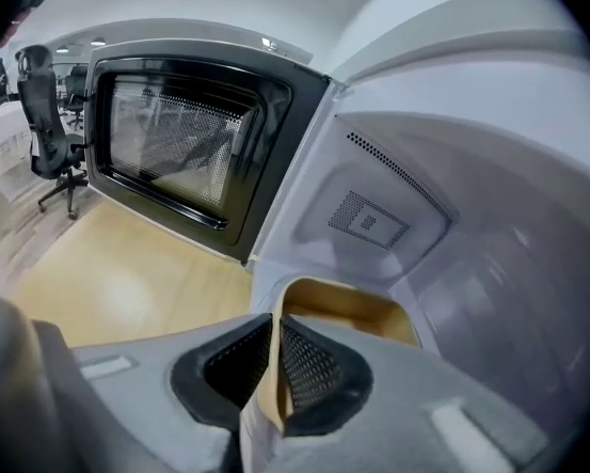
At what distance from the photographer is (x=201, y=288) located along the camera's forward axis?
0.183 meters

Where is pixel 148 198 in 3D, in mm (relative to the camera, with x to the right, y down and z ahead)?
(-222, -60, 188)

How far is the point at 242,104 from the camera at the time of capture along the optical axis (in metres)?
0.132

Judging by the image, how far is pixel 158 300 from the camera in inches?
5.70

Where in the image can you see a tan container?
(356,311)

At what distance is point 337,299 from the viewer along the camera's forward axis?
0.149 m

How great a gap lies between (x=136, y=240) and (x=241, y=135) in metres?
0.214

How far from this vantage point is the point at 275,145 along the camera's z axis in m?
0.152

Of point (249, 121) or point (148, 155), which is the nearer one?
point (249, 121)

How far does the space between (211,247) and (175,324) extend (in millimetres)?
121

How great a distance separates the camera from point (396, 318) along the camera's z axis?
15.7 centimetres

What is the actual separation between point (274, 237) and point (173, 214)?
0.156m

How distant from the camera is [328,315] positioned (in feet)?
0.497

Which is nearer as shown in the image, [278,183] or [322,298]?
[322,298]

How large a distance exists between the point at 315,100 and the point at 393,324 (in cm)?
24.3

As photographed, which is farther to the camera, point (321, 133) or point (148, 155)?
point (148, 155)

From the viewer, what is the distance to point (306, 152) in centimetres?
14.6

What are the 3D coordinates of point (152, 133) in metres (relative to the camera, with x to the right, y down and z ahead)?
(-0.187, -0.139, 0.146)
